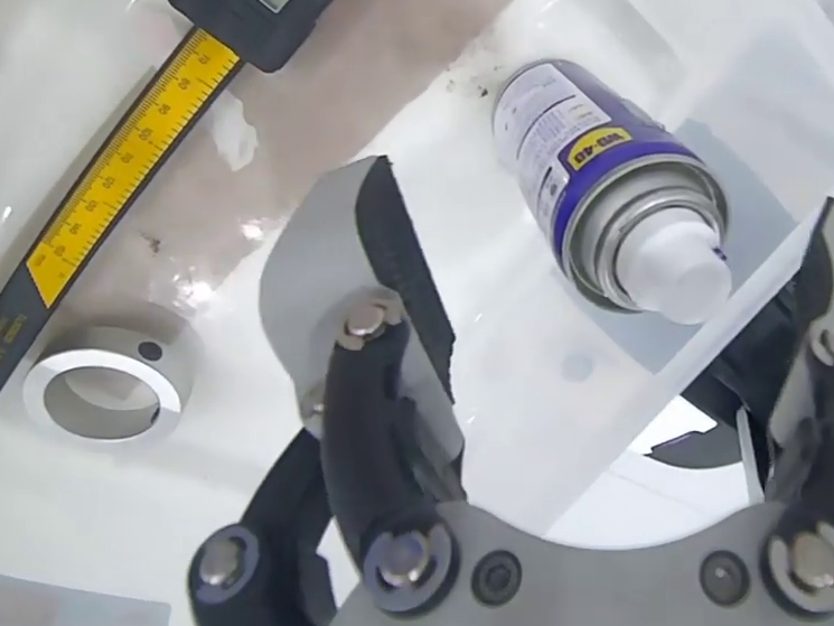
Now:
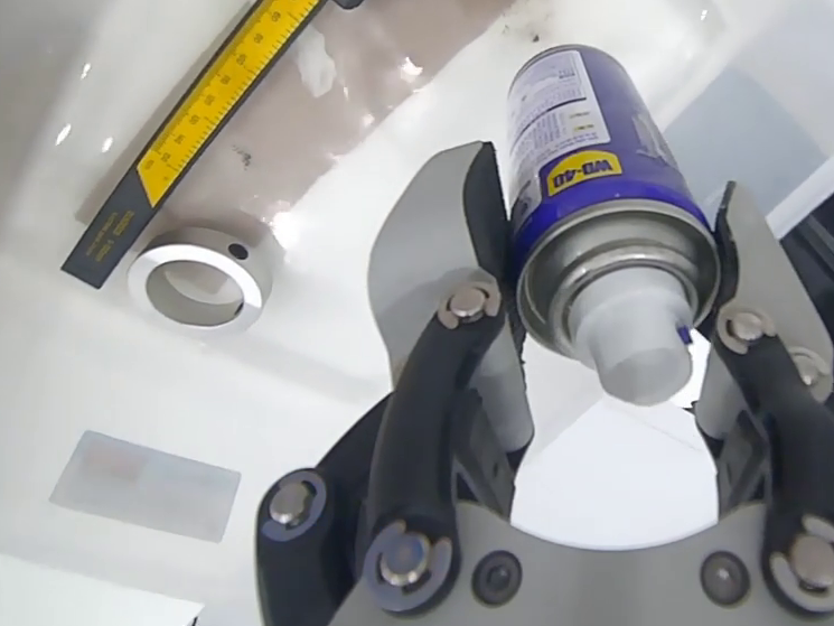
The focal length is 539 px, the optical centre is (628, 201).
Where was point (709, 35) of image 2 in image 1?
[667, 83]
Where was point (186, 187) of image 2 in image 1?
[85, 282]
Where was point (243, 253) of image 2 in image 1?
[156, 353]
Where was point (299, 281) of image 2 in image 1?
[222, 376]
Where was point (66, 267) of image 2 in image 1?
out of view
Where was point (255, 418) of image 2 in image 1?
[174, 531]
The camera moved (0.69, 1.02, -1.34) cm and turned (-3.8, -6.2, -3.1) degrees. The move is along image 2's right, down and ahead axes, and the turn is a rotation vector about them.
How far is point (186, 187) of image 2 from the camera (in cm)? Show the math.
Match in image 1: (85, 282)
Lens distortion: too large to triangulate
Depth by eye ~ 20.3 cm
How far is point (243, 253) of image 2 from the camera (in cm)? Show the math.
Match in image 1: (156, 353)
Lens distortion: too large to triangulate
Depth by eye ~ 21.5 cm
